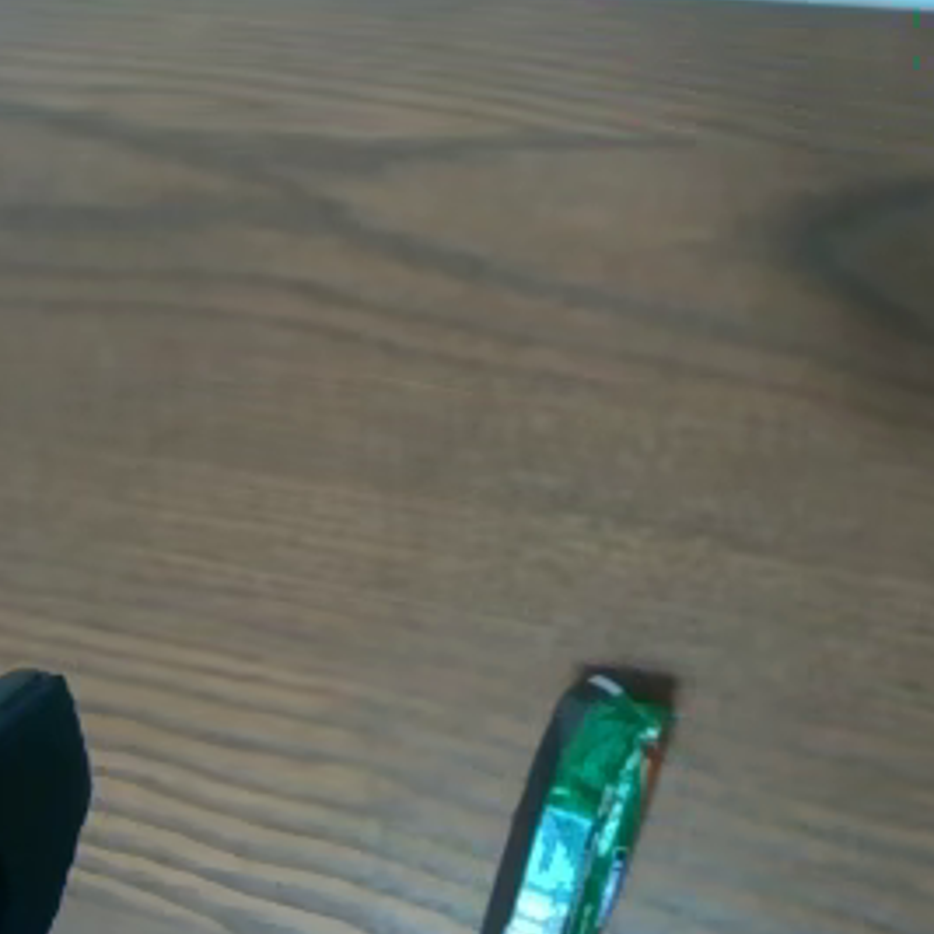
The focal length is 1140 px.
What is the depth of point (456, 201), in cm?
42.6
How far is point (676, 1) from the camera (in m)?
0.444
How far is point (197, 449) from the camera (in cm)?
40.6
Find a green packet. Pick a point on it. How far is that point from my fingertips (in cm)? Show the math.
Where the fingertips would meet: pixel (581, 739), depth: about 9.5 cm
Green packet: pixel (578, 809), depth: about 32.0 cm
Forward = object depth - fingertip depth = 32.0 - 9.5 = 22.5 cm
Right of the fingertips: about -0.3 cm
Down from the fingertips: about 10.0 cm
Total distance = sqrt(forward^2 + right^2 + down^2) = sqrt(22.5^2 + (-0.3)^2 + 10.0^2) = 24.6 cm
